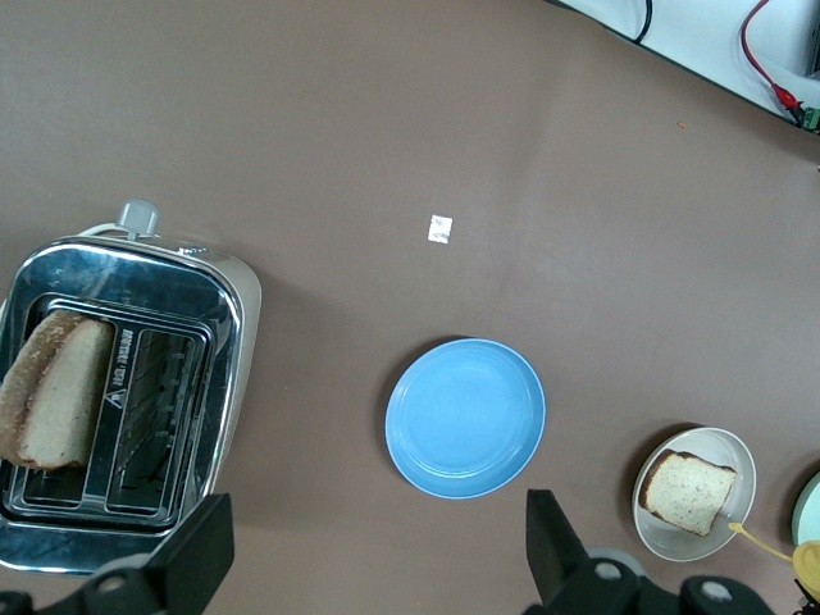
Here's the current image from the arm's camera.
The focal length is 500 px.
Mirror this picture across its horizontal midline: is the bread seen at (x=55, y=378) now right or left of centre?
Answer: left
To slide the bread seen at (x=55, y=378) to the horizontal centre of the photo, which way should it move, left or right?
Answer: right
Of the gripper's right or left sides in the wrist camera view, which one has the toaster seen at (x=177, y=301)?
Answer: left
